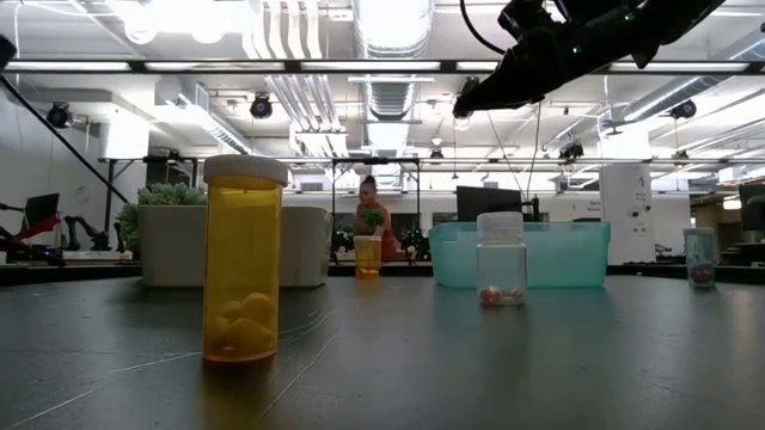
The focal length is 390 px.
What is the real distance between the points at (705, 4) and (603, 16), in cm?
9.3
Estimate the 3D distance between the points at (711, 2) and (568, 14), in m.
0.134
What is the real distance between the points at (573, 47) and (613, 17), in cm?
5.1
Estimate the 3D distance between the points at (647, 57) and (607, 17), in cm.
6.2
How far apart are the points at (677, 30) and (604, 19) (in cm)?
8.4
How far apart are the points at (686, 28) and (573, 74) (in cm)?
12.6
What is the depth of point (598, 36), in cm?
41.9
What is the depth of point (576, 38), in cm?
42.3
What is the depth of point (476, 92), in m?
0.444
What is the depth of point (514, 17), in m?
0.431
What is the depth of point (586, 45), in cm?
42.2
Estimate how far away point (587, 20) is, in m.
0.427
